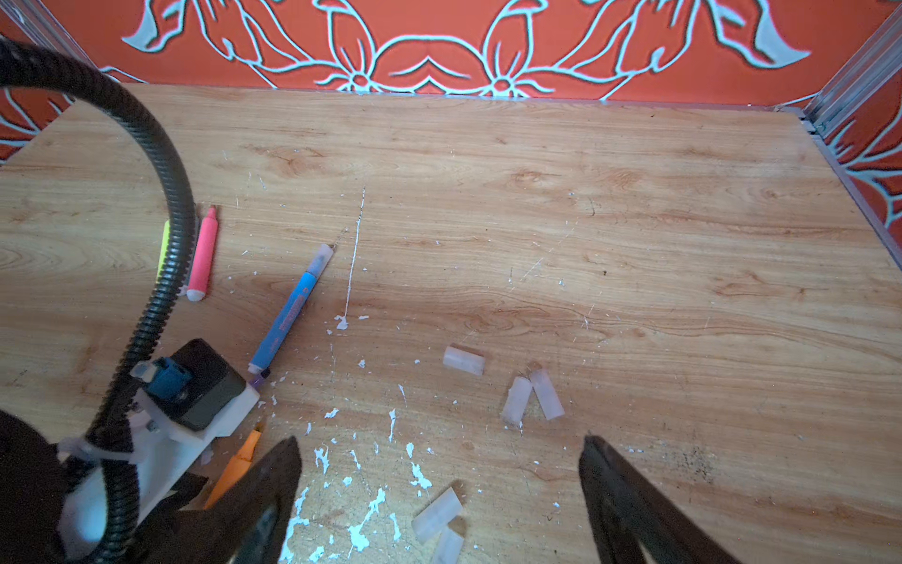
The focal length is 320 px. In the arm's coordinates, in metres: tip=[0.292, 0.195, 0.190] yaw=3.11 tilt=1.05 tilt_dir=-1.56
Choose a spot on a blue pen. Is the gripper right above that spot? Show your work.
Blue pen: pixel (290, 313)
Where the gripper would land: (457, 478)
Offset right in the picture ≈ -0.154 m
Offset up in the picture ≈ 0.129 m
Picture right, in the arm's axes = (cos(yaw), sin(yaw)) = (cos(3.11), sin(3.11)) = (-1.000, 0.032)
Picture up, in the arm's axes = (-sin(yaw), cos(yaw)) = (-0.032, -1.000)
Move = offset right * picture right + offset up * picture up = -0.154 * (-1.000, 0.032) + 0.129 * (-0.032, -1.000) = (0.150, -0.134) m
Goal = tip + move = (0.292, 0.195) + (0.150, -0.134) = (0.442, 0.061) m
Distance to move = sqrt(0.150^2 + (-0.134)^2) = 0.201 m
Lined up (within 0.02 m)? 0.201 >= 0.02, so no
